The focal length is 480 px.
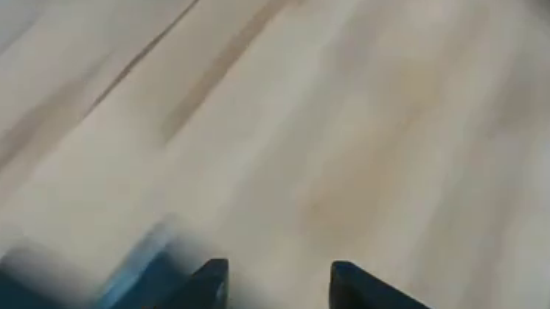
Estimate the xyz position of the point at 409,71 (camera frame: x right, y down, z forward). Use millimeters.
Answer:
(103, -64, 387)

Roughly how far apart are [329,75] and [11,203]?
0.221 m

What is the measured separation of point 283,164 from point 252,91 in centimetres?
5.0

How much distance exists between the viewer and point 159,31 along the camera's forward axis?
0.292 metres

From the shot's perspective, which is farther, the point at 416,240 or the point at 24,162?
the point at 416,240

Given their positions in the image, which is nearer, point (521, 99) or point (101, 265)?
point (101, 265)

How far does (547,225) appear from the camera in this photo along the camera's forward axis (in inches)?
15.93

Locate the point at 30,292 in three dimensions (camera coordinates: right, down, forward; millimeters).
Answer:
(-114, 64, 209)

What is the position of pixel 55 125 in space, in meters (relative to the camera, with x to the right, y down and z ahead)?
(-0.114, -0.015, 0.242)

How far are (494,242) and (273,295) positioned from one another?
19.5 centimetres

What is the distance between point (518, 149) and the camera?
0.420 metres

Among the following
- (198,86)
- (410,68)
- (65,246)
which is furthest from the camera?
(410,68)

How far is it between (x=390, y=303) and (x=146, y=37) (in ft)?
0.805

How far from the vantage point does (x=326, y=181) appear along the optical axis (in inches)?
12.28

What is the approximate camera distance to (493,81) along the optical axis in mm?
434

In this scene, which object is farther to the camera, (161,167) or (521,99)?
(521,99)

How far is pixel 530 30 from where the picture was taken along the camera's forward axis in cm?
49.2

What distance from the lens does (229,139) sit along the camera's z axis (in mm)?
288

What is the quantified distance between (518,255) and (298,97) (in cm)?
21.3

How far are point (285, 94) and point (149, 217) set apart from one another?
0.125m

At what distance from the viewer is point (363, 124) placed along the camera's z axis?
34.5 cm

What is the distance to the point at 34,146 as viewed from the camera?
0.233 metres

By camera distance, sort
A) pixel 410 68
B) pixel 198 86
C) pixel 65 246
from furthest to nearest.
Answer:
pixel 410 68, pixel 198 86, pixel 65 246
